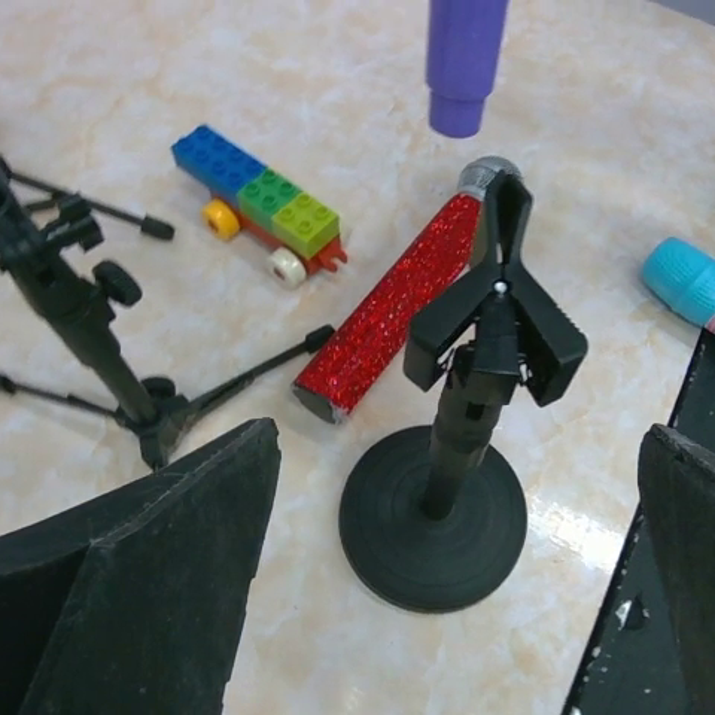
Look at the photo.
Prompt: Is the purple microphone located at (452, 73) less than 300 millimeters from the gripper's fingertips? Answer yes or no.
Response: yes

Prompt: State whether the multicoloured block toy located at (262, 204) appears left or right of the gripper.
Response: left

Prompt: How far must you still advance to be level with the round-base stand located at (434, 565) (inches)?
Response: roughly 2.4 inches

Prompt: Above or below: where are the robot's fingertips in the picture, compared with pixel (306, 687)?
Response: above

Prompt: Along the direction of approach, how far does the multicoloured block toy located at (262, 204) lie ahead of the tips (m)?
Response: roughly 0.269 meters

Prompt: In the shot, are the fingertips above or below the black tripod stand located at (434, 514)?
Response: above

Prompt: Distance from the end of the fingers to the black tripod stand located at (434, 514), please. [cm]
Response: roughly 22.3 centimeters

